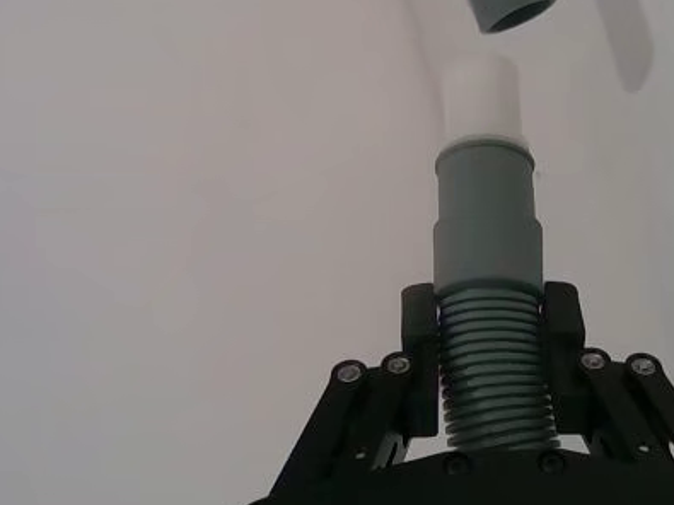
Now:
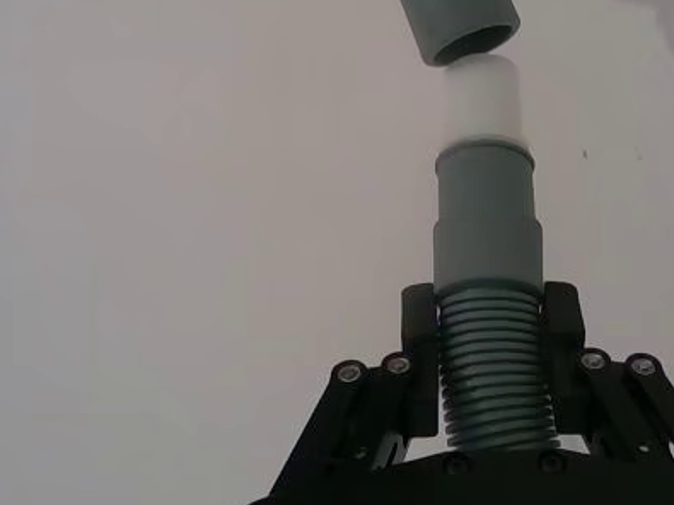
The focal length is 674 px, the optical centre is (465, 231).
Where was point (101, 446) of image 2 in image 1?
out of view
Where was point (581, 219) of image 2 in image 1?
hidden
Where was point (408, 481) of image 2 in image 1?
on the gripper
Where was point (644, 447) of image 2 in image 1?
on the gripper
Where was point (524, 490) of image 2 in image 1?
on the gripper
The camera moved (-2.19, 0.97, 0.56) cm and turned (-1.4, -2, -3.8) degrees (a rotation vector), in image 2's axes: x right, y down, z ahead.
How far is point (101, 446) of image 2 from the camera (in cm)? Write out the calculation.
Same point in image 1: out of view, so can't triangulate
Depth: about 40.9 cm
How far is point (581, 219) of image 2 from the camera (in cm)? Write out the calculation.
Same point in image 1: hidden, so can't triangulate
Depth: about 26.9 cm
